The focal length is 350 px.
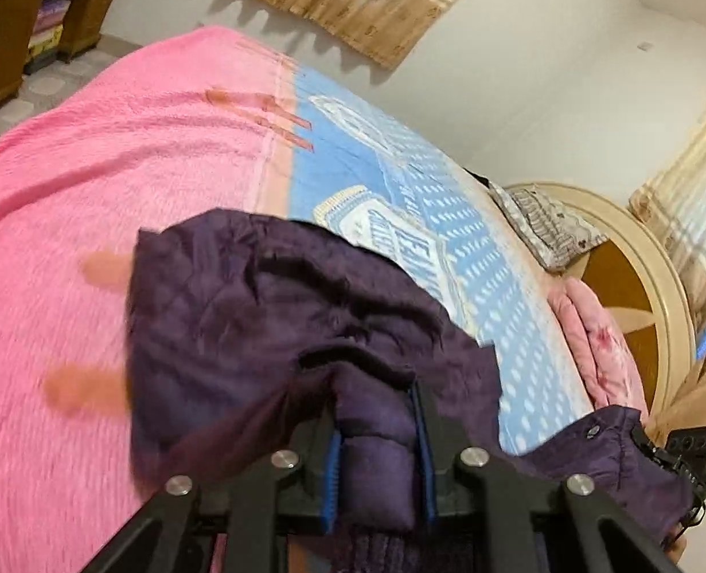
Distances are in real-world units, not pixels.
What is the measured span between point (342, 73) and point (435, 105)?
0.592m

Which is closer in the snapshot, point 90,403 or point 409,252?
point 90,403

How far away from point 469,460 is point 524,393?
0.557 metres

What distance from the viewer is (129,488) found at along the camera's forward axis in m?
0.158

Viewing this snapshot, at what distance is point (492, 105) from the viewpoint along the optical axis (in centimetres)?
190.5

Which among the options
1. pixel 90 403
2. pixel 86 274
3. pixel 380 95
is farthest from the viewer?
pixel 380 95

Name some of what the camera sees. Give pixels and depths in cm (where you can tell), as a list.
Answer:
- dark purple padded jacket (252, 313): 25.8 cm
- round wooden headboard (648, 278): 106.5 cm
- folded pink quilt (601, 336): 82.8 cm
- pillow (549, 220): 140.5 cm
- bed (34, 267)

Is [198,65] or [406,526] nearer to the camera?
[406,526]

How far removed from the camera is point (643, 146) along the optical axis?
4.125ft

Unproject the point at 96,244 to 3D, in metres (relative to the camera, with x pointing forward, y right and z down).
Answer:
(0.237, -0.214, -0.037)

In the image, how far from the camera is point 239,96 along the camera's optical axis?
21.47 inches

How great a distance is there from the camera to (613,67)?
1.440 meters

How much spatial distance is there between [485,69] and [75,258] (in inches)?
87.33

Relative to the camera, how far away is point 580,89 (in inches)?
64.24

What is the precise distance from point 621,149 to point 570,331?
4.058 ft

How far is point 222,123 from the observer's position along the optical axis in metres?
0.458

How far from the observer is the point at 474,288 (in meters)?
0.671

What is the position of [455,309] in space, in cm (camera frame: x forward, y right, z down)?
(56.6, 16.8, 3.8)
